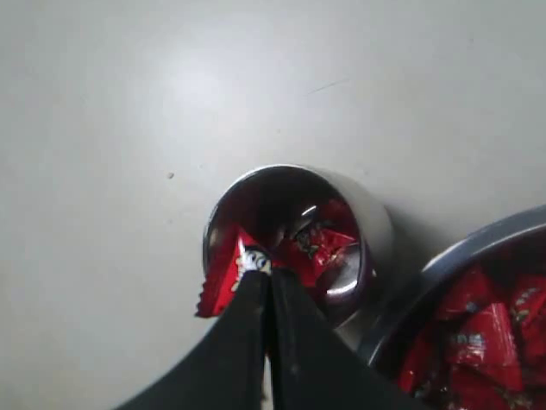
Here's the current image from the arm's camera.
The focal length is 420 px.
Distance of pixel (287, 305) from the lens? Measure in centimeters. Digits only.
9.4
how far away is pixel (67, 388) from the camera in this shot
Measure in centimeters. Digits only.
29.5
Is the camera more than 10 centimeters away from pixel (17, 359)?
yep
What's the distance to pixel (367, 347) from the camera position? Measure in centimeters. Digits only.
18.1
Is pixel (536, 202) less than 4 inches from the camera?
nope
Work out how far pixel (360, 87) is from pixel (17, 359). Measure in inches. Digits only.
12.1
